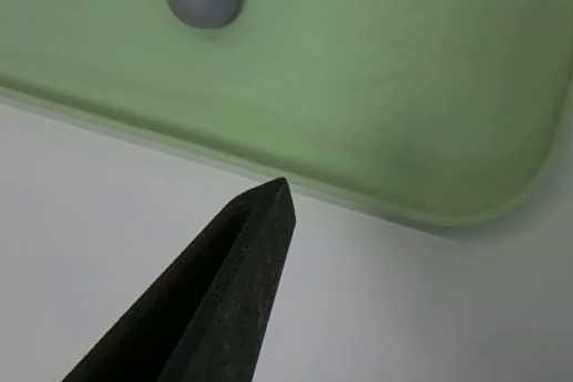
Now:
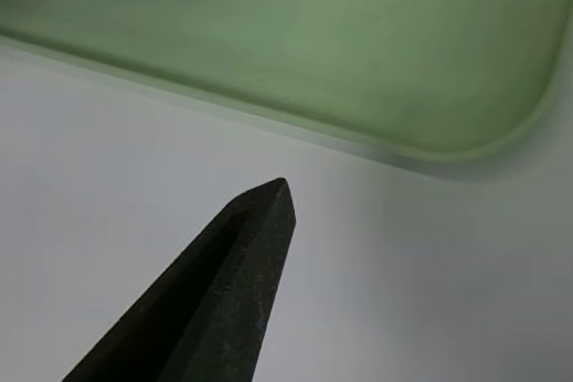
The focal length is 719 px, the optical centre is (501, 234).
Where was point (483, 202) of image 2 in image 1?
[488, 261]
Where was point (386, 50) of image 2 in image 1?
[394, 112]
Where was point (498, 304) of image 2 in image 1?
[503, 361]
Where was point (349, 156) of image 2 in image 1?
[358, 214]
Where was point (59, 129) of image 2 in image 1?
[73, 183]
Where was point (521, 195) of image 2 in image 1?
[525, 255]
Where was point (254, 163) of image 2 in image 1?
hidden
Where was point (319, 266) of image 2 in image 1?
[328, 322]
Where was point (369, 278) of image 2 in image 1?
[377, 334]
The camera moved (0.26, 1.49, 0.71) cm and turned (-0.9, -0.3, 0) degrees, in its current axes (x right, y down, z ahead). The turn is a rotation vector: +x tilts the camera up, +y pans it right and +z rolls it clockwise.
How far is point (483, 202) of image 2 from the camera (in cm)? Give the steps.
In image 1: (488, 261)
Lens distortion: small
With the camera's turn undone = (488, 261) rotated by (0.9, 0.3, 0) degrees = (492, 250)
Disparity in y = 250 − 202 = 48 px
Pixels from centre = 250 − 234 = 16 px
Depth = (focal length × move down − pixels from centre × move ahead) / disparity = (719 × 1.49 − 16 × 0.71) / 48 = (1071.31 − 11.36) / 48 = 1059.95 / 48 = 22.1 cm
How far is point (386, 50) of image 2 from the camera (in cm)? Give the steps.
In image 1: (394, 112)
Lens distortion: small
With the camera's turn undone = (394, 112) rotated by (0.9, 0.3, 0) degrees = (398, 100)
Disparity in y = 100 − 50 = 50 px
Pixels from centre = 100 − 234 = -134 px
Depth = (focal length × move down − pixels from centre × move ahead) / disparity = (719 × 1.49 − (-134) × 0.71) / 50 = (1071.31 − (-95.14)) / 50 = 1166.45 / 50 = 23.3 cm
